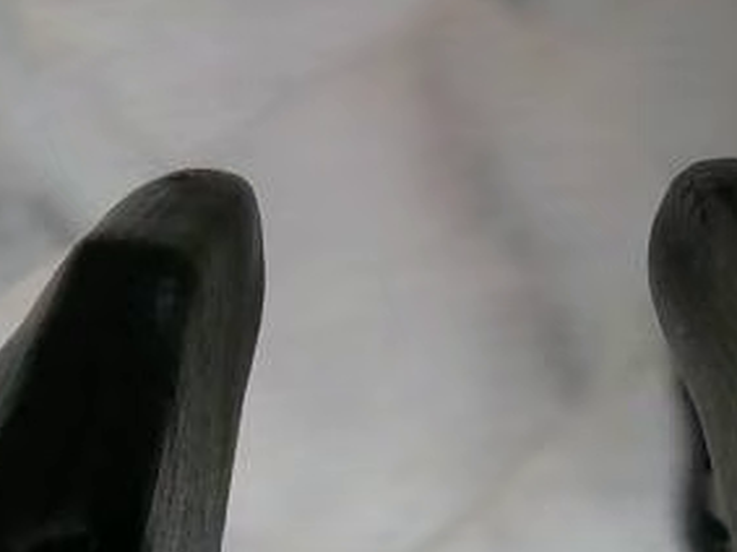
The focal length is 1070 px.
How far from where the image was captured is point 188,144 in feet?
2.423

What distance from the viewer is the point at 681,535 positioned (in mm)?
659

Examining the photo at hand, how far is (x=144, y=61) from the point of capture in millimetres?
748

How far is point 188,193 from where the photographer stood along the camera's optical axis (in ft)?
0.302

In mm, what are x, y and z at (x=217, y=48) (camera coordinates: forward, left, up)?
(739, 107, 160)

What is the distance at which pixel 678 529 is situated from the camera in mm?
660

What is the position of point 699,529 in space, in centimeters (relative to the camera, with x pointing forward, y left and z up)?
(65.4, -19.5, -14.8)

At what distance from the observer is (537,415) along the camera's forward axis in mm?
672

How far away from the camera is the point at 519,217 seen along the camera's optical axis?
2.226 feet

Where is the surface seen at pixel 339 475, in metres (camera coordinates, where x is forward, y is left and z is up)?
(0.696, 0.018, -0.123)

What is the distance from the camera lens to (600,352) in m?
0.666

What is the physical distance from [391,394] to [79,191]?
0.864 feet

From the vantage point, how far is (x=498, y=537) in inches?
26.73
